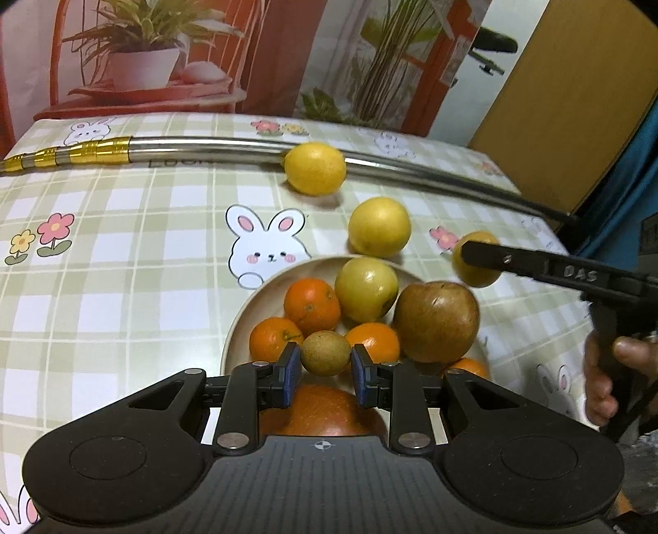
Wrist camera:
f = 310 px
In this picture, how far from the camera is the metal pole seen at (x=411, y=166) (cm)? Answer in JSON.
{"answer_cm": 36.2}
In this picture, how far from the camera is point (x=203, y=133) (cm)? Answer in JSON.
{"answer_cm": 33.4}
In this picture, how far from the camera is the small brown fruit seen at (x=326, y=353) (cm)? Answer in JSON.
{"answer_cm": 14.4}
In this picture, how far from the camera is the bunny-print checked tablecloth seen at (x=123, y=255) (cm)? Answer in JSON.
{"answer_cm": 20.5}
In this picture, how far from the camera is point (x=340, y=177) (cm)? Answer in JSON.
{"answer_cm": 28.8}
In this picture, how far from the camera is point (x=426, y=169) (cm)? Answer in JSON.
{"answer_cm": 37.0}
